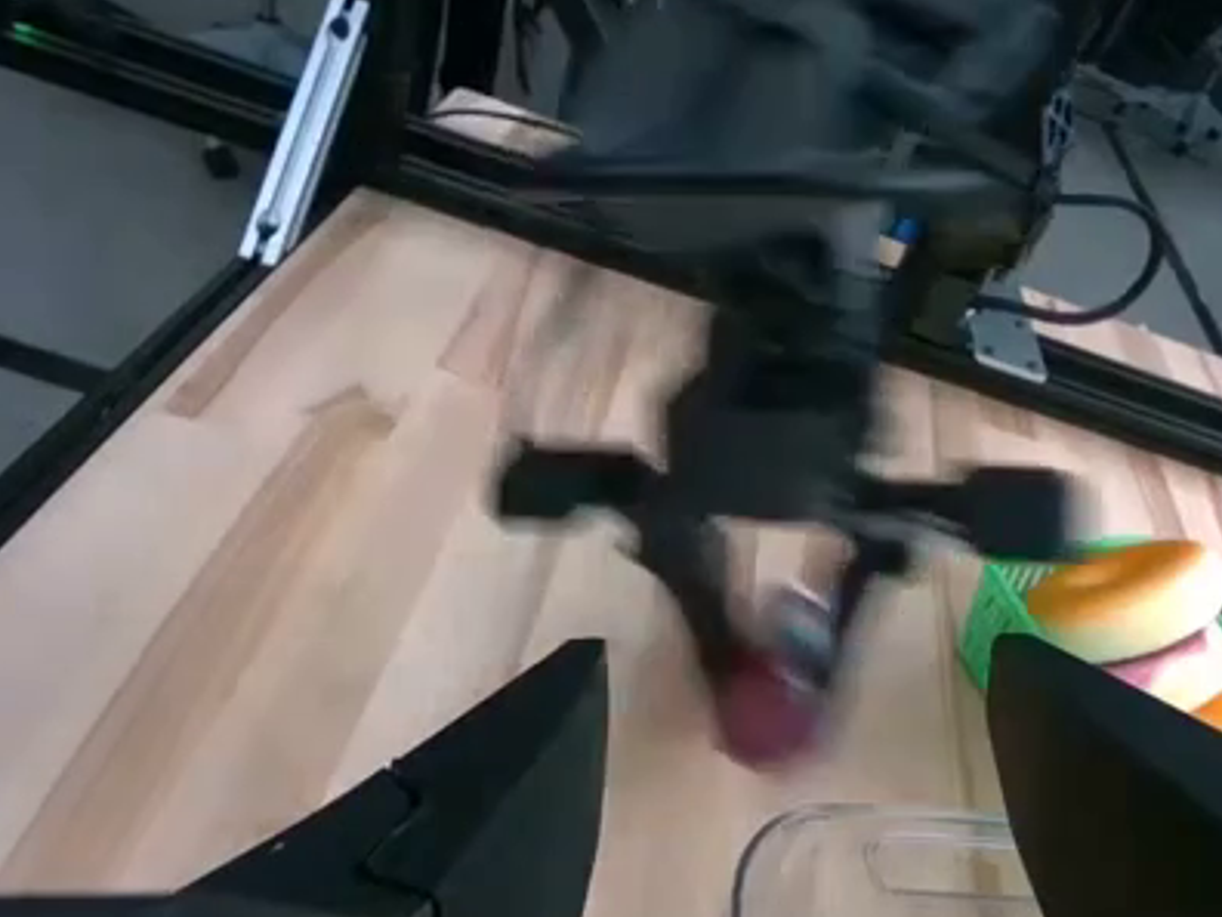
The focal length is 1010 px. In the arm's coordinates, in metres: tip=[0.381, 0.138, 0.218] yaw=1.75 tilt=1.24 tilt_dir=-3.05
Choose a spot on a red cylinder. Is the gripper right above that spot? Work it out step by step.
Red cylinder: at (769, 708)
Going straight down, the gripper lands: below the picture
Gap right in the picture ≈ 0.049 m
Gap up in the picture ≈ 0.147 m
Picture right, in the arm's axes = (cos(yaw), sin(yaw)) = (cos(1.75), sin(1.75)) = (-0.178, 0.984)
Picture up, in the arm's axes = (-sin(yaw), cos(yaw)) = (-0.984, -0.178)
Move = gap right * picture right + gap up * picture up = 0.049 * (-0.178, 0.984) + 0.147 * (-0.984, -0.178) = (-0.153, 0.022) m
Target = tip + move = (0.381, 0.138) + (-0.153, 0.022) = (0.228, 0.160) m
Distance to move = sqrt((-0.153)^2 + 0.022^2) = 0.155 m
Lined up (within 0.02 m)? 0.155 >= 0.02, so no
